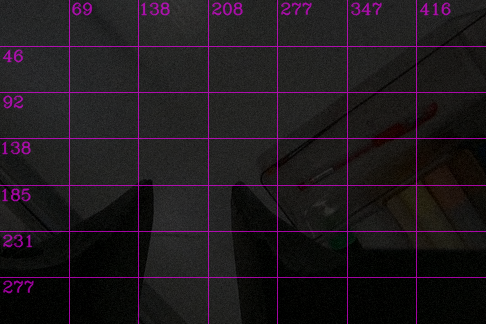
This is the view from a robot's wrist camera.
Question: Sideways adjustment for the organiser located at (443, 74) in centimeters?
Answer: right by 22.8 centimeters

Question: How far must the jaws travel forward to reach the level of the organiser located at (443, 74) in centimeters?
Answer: approx. 18.4 centimeters

